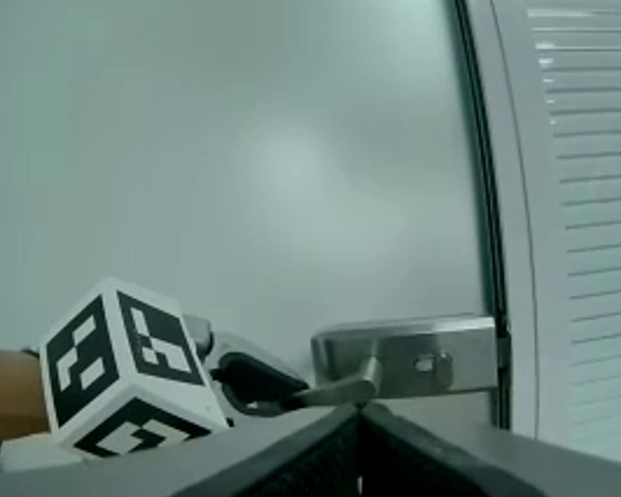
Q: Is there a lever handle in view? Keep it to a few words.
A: Yes, there's one.
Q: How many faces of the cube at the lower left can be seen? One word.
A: Three
Q: So how much further back is point [50, 241] than point [288, 341], then, in metres? No need to be exact. Leave out the unit.
A: 0.09
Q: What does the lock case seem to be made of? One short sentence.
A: It looks like brushed metal.
